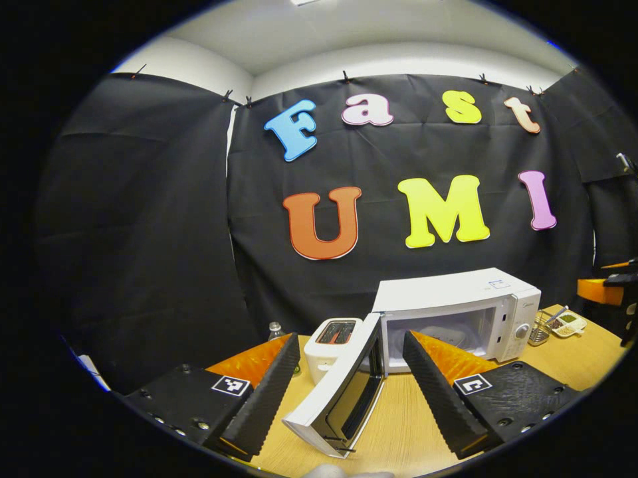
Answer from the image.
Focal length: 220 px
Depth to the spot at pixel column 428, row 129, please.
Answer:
roughly 68.7 cm
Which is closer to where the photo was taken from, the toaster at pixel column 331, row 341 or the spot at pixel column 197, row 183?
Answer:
the toaster at pixel column 331, row 341
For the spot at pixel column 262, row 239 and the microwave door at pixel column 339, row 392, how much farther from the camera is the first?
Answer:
roughly 62.7 cm
